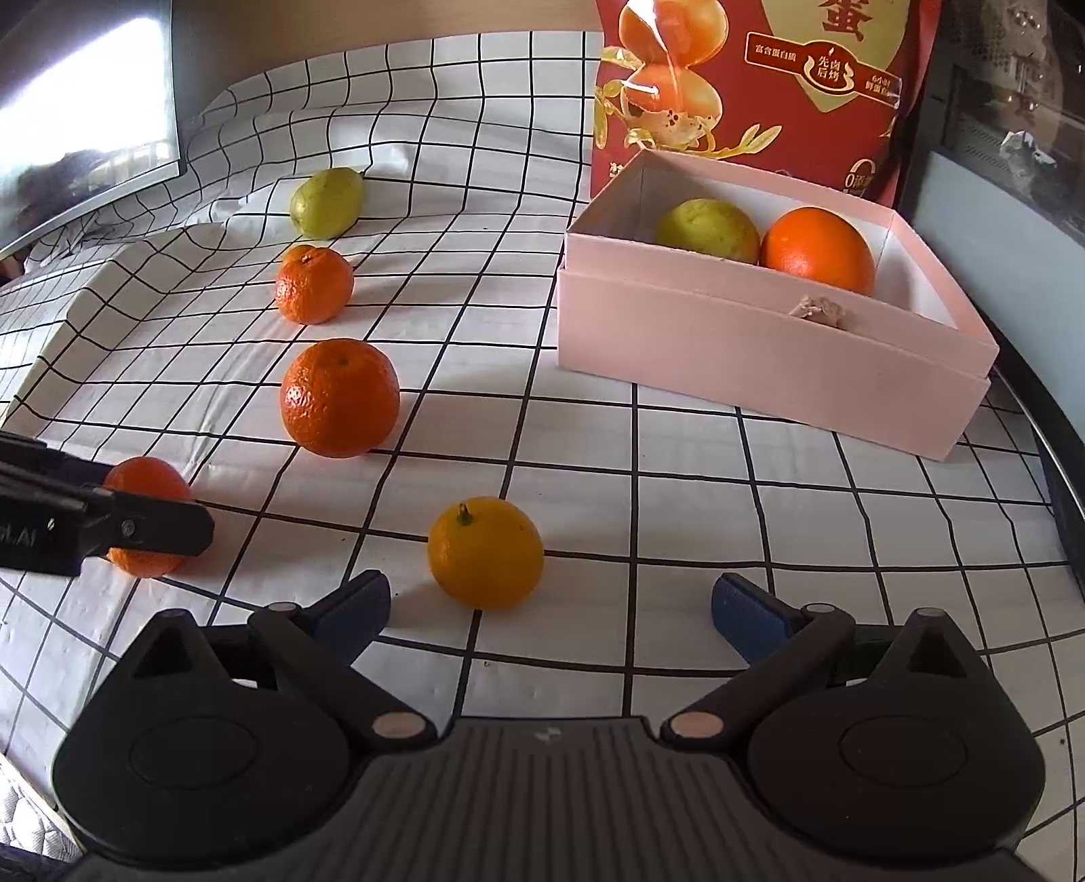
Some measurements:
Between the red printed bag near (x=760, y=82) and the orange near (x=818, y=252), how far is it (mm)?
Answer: 154 mm
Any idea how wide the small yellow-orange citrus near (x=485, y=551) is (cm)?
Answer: 3.4 cm
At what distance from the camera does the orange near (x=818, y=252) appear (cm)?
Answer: 22.6 cm
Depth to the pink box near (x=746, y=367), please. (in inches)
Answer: 7.9 in
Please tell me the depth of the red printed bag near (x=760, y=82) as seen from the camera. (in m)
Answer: 0.257 m
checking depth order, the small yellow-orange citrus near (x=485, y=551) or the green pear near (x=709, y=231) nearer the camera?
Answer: The small yellow-orange citrus
